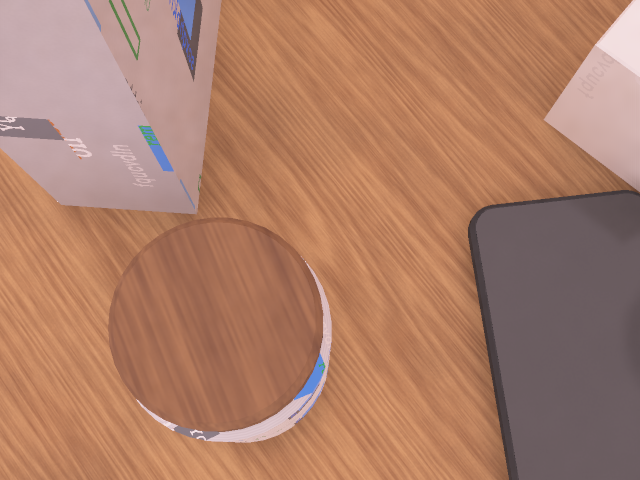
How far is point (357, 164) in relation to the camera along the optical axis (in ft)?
1.052

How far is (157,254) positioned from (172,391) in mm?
36

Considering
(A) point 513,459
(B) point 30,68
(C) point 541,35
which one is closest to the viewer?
(B) point 30,68

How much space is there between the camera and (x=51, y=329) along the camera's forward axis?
0.304 m

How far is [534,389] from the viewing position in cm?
29.0

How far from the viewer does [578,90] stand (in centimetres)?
29.1

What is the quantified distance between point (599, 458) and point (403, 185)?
124 mm

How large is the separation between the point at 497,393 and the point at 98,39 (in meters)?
0.190

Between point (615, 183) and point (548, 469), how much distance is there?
11.6cm

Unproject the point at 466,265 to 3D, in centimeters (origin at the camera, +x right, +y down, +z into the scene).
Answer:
(5.7, 1.0, 31.0)

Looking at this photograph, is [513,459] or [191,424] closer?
[191,424]

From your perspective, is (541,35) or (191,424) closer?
(191,424)

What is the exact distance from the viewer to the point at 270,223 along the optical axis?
31.5 cm

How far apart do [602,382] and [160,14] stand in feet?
0.651

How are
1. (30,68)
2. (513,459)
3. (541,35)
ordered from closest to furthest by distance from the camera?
1. (30,68)
2. (513,459)
3. (541,35)

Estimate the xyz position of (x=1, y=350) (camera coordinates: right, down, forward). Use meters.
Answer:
(-0.120, 0.042, 0.302)

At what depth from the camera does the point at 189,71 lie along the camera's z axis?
0.279 m

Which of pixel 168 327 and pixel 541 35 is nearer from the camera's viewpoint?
pixel 168 327

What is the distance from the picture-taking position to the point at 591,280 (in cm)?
30.1

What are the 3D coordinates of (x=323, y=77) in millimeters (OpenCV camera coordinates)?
(1, -67, 330)

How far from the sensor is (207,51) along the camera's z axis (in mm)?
313

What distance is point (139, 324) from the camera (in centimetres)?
20.9

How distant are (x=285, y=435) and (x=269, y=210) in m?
0.087
